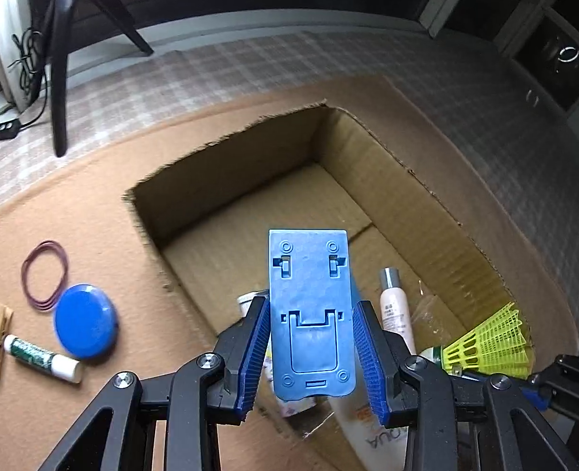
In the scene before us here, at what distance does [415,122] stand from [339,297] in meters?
0.310

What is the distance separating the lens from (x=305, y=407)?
154 mm

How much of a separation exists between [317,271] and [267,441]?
12.3 centimetres

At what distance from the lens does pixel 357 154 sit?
0.219m

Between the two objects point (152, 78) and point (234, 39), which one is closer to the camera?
point (152, 78)

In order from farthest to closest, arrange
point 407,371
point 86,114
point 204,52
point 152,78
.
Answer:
point 204,52
point 152,78
point 86,114
point 407,371

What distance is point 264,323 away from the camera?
11.1cm

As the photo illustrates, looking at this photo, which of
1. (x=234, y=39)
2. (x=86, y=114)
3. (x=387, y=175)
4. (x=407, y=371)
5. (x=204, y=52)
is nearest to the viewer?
(x=407, y=371)

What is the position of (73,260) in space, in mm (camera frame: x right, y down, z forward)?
(-165, 20, 176)

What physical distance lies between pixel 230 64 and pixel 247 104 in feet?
0.302

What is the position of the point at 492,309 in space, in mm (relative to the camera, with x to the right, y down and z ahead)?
(156, 59, 180)

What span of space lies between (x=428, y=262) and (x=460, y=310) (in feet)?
0.166

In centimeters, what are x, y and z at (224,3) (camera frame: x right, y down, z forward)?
(-10.8, -35.4, 33.5)

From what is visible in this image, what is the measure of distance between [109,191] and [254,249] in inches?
5.24

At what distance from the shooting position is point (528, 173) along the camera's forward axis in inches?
15.10

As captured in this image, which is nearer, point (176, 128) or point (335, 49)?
point (176, 128)

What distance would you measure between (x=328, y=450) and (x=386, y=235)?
0.570 ft

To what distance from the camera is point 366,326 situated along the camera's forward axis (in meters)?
0.102

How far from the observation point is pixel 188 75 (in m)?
0.296

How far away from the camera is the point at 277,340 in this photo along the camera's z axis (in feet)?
0.381

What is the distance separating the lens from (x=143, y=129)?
9.53 inches

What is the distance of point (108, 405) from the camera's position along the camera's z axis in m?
0.057

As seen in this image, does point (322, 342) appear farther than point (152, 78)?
No
